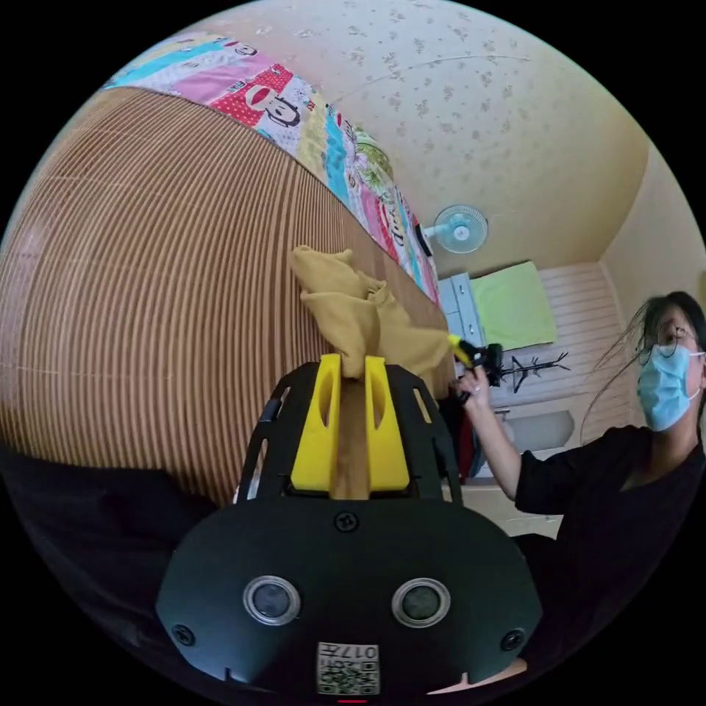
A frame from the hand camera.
Measured from the camera, the surface at (515, 286) is 2.02 m away.
distance from the surface at (248, 354) to the surface at (234, 266) is roughly 0.11 m
From the viewpoint of this photo, the surface at (491, 282) is 2.19 m away.
The segment joining the surface at (491, 282) and the surface at (496, 258) has a length of 0.32 m.
From the lens, the surface at (496, 258) is about 1.99 m away.
Along the optical axis, the surface at (531, 288) lies beyond the surface at (526, 240) by 0.34 m.
